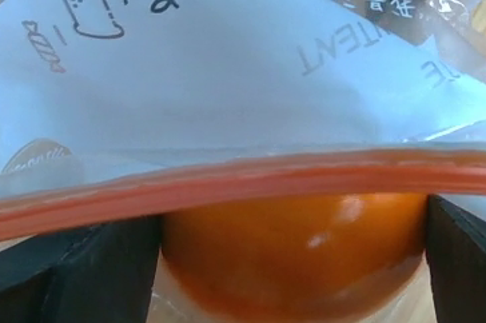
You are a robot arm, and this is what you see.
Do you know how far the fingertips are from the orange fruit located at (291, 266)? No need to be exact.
Approximately 4cm.

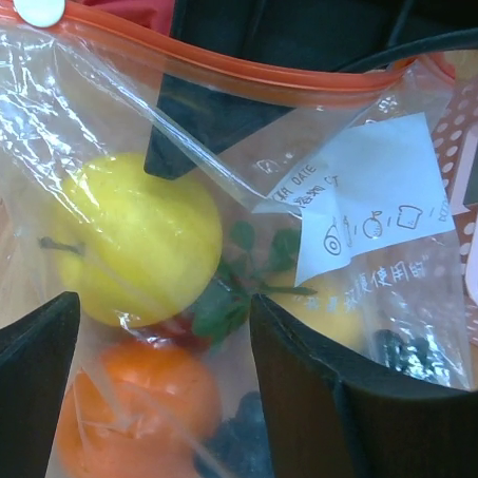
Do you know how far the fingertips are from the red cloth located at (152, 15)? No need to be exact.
Approximately 20cm.

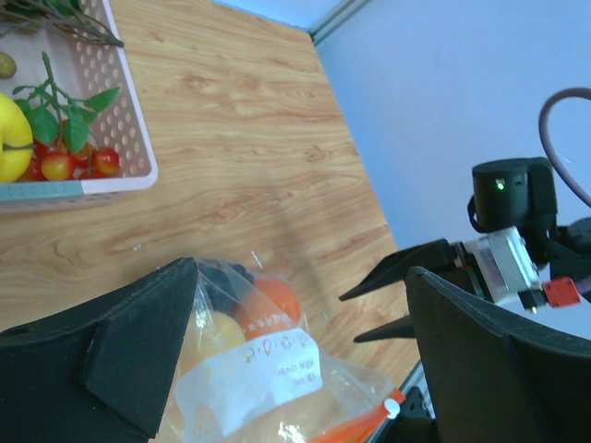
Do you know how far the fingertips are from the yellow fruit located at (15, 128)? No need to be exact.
Approximately 25cm.

